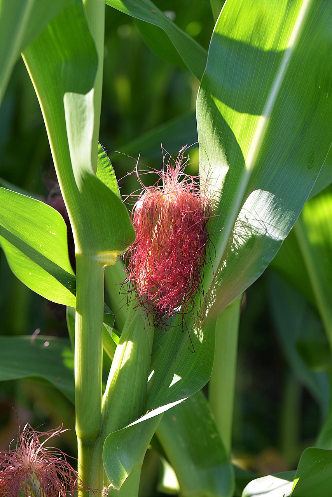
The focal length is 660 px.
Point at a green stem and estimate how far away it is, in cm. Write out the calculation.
Position in the image: (225, 369)
Endpoints: (225, 447), (231, 303)
Span in the image = sqrt((231 - 225)**2 + (447 - 303)**2) = 144 px
Real span ~ 15.0 cm
Distance from the camera = focal length * real span / span in the image = 660 * 15.0 / 144 = 68.8 cm
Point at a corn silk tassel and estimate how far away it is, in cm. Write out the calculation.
Position in the image: (168, 241)
Endpoints: (159, 325), (183, 147)
Span in the image = sqrt((183 - 159)**2 + (325 - 147)**2) = 180 px
Real span ~ 14.9 cm
Distance from the camera = focal length * real span / span in the image = 660 * 14.9 / 180 = 54.6 cm
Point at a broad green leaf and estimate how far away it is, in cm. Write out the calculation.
Position in the image: (76, 132)
Endpoints: (53, 19), (103, 262)
Span in the image = sqrt((103 - 53)**2 + (262 - 19)**2) = 248 px
Real span ~ 18.2 cm
Distance from the camera = focal length * real span / span in the image = 660 * 18.2 / 248 = 48.4 cm
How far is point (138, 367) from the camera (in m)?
0.541
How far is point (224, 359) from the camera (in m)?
0.677
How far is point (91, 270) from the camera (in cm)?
52.1
